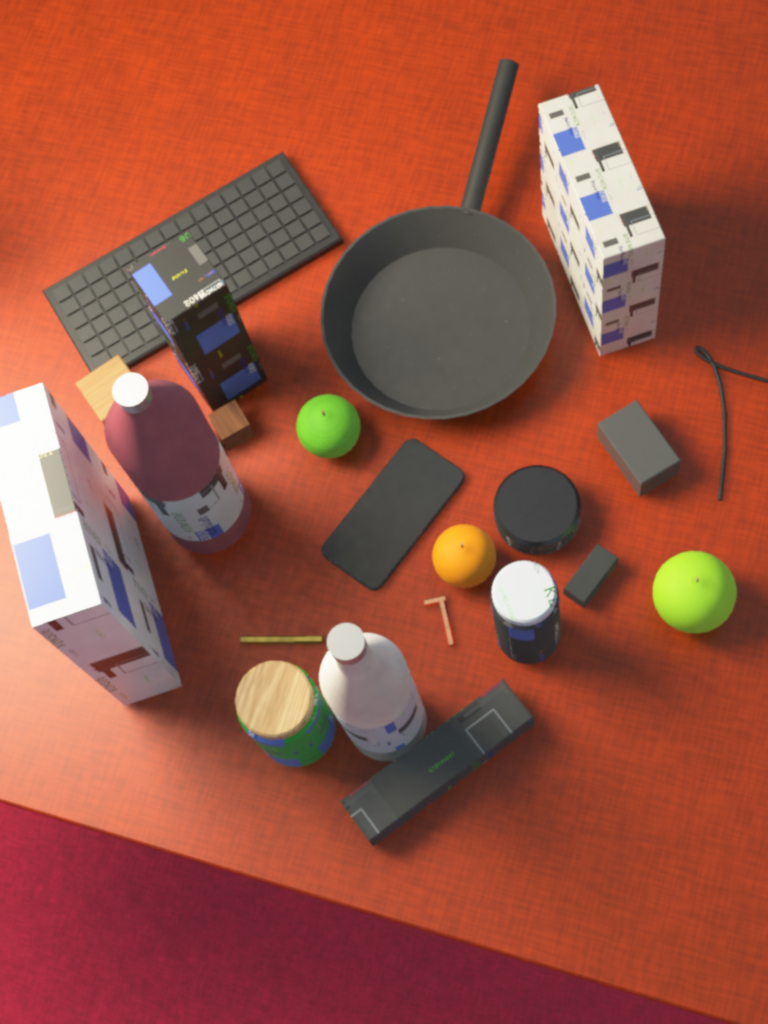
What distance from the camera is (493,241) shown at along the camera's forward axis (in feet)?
5.565

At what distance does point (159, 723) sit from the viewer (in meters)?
1.588

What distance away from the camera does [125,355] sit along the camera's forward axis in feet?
5.605

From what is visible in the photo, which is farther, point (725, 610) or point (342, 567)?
point (342, 567)

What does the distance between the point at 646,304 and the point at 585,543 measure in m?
0.240

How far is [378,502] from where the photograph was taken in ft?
5.349

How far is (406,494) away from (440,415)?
0.086 meters

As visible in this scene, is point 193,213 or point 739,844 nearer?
point 739,844

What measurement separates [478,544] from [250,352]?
0.989 feet

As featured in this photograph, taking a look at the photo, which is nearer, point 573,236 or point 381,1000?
point 573,236

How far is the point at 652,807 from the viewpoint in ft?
4.953

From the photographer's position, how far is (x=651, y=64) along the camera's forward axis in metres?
1.773

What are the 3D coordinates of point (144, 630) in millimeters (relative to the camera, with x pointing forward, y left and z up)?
(1490, 219, -108)

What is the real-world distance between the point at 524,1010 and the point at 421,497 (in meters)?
1.016

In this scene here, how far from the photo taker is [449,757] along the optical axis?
1.508m

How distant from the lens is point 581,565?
5.156ft

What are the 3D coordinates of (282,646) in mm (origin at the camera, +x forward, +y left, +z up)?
(1600, 100, -132)
